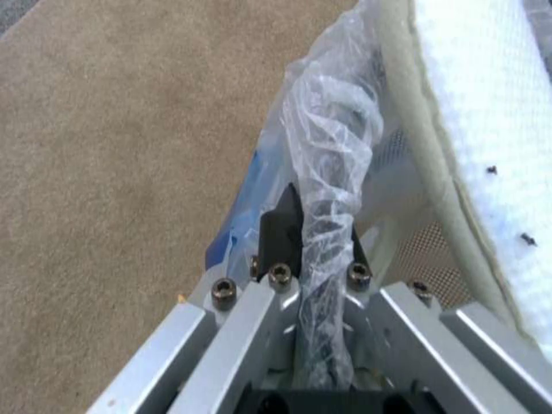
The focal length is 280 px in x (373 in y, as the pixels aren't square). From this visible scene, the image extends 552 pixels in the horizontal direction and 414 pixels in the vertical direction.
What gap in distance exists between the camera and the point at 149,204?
1.356 ft

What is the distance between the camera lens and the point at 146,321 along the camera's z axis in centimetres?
36.3

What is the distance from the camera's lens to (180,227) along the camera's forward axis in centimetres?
41.2

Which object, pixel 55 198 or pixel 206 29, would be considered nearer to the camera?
pixel 55 198

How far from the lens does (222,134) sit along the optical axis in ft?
1.577

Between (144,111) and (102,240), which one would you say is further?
(144,111)

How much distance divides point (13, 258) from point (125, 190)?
14.4 cm

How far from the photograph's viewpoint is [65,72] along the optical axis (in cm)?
46.2

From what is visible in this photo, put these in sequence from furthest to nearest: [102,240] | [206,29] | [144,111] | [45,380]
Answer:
[206,29], [144,111], [102,240], [45,380]

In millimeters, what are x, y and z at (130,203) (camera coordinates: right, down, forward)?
(-211, -7, 408)

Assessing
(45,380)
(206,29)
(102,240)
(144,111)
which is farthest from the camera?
(206,29)

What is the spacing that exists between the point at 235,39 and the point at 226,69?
68mm

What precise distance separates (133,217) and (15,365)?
17.8cm

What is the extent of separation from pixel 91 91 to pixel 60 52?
0.287 ft

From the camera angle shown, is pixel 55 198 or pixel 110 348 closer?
pixel 110 348

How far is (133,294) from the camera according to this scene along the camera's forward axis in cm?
37.0

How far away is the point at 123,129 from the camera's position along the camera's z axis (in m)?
0.445

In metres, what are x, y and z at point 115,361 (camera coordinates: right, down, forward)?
(-0.196, 0.140, 0.342)

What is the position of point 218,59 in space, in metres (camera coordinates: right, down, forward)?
(-0.109, -0.216, 0.538)

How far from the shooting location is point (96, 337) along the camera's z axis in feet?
1.132

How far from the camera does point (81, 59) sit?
18.78 inches

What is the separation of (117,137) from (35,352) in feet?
0.794

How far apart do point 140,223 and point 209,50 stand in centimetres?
29.0
